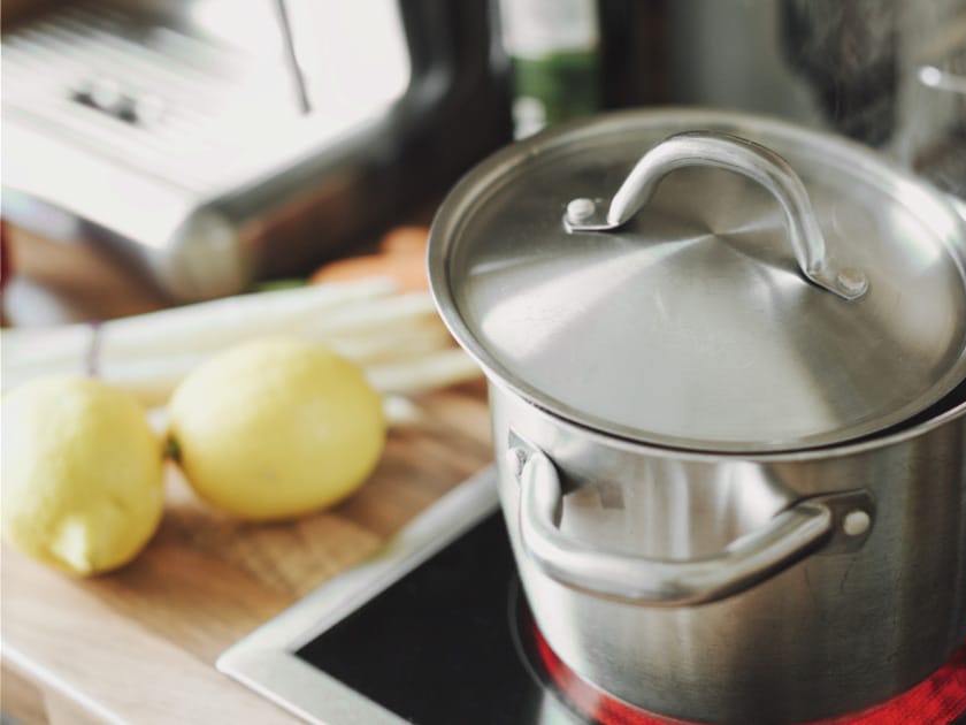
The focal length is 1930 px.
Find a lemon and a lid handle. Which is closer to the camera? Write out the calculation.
Lemon: pixel (277, 427), depth ≈ 76.1 cm
Lid handle: pixel (731, 161), depth ≈ 62.7 cm
Comparison: 62.7 < 76.1
Closer: lid handle
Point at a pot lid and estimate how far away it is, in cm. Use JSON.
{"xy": [710, 279], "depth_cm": 65.8}
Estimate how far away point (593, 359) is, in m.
0.64
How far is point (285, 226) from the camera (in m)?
0.93
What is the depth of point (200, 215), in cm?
88.2
